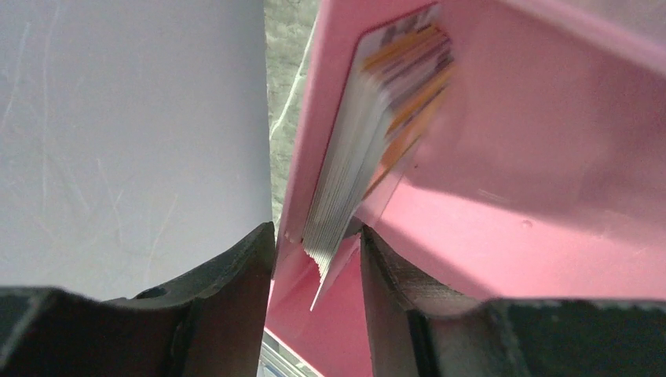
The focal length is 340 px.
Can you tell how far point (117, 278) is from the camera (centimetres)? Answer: About 21.1 cm.
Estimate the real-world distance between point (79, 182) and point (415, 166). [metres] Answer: About 0.164 m apart.
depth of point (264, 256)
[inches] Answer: It's about 4.9 in away.
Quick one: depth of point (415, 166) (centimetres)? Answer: Roughly 16.2 cm from the viewpoint.
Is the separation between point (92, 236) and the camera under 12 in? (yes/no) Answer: Yes
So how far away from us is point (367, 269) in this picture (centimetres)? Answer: About 12.5 cm from the camera.
